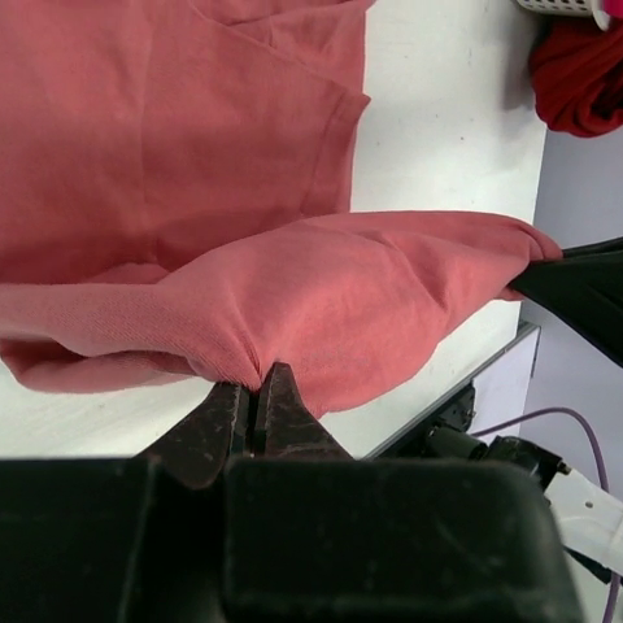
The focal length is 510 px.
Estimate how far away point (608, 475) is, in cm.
77.2
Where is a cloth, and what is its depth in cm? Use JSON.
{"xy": [589, 72], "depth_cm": 44.7}
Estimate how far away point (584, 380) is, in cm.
75.2
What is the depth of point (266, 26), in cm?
30.1
